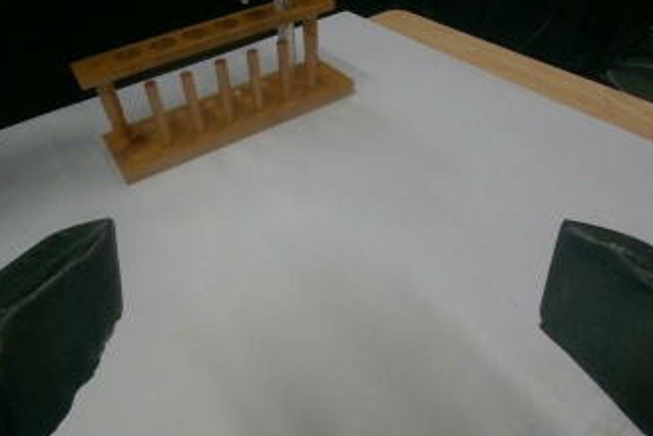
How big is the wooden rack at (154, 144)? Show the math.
True size ~ 20.2 cm
Opposite edges: (110, 120), (318, 51)
Apparent size = sqrt((318 - 110)**2 + (120 - 51)**2) = 219 px
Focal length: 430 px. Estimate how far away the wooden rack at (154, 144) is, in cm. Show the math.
Depth = focal length * true size / apparent size = 430 * 20.2 / 219 = 39.7 cm
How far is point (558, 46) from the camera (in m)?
1.372
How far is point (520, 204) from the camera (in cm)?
31.6
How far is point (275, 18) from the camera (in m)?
0.385
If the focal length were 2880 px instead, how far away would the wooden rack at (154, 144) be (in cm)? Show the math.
Depth = focal length * true size / apparent size = 2880 * 20.2 / 219 = 265.6 cm
